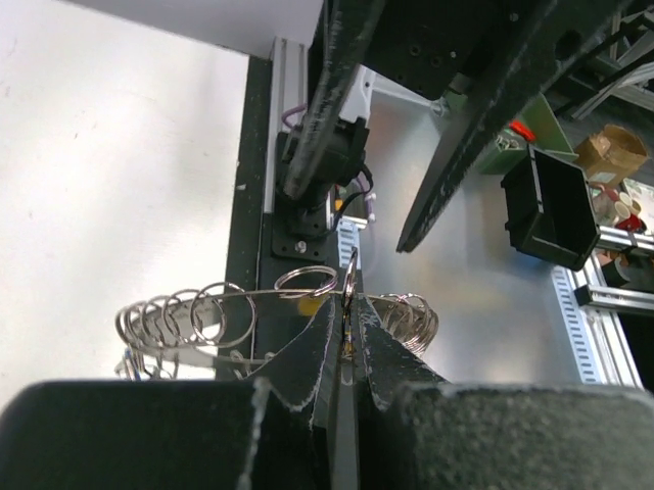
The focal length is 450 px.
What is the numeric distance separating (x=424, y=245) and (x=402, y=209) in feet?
0.200

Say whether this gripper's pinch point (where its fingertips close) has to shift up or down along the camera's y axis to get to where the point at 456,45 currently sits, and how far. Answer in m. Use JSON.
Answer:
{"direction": "up", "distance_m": 0.098}

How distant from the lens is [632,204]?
230.0cm

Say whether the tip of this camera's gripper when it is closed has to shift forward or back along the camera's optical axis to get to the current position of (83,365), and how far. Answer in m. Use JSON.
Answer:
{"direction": "forward", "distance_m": 0.256}

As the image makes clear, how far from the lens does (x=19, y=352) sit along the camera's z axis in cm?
39.5

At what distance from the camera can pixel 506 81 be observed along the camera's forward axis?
0.133 m

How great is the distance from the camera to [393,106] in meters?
0.740

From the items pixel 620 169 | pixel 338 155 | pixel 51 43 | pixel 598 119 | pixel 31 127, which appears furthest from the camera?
pixel 598 119

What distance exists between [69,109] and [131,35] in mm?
159

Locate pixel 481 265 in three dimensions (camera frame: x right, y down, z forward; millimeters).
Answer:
(228, 31, 638)

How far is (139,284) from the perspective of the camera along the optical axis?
458mm

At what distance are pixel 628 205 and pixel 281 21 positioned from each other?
2302 mm

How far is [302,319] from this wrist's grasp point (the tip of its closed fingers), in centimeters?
35.2

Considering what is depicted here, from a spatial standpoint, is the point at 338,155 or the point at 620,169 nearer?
the point at 338,155

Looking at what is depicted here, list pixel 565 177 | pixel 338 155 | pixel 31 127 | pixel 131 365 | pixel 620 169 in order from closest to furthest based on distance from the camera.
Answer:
pixel 131 365, pixel 338 155, pixel 31 127, pixel 565 177, pixel 620 169

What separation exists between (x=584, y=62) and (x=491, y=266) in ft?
4.780

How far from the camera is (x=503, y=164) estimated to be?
2.375ft

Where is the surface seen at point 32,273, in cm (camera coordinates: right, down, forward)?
(-27.5, 2.6, 43.0)

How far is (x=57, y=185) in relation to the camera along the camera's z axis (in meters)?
0.480

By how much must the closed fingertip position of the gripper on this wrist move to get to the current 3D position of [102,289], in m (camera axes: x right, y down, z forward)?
(-0.226, 0.023, 0.295)

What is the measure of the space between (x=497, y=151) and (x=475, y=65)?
1.871ft

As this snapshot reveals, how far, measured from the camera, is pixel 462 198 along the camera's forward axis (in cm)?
69.4

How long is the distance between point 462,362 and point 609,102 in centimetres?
309.7

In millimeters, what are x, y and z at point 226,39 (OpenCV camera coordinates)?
(-158, -326, 713)

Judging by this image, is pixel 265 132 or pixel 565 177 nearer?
pixel 265 132

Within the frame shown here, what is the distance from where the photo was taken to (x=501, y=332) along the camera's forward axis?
59.1cm

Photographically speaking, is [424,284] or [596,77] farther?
[596,77]
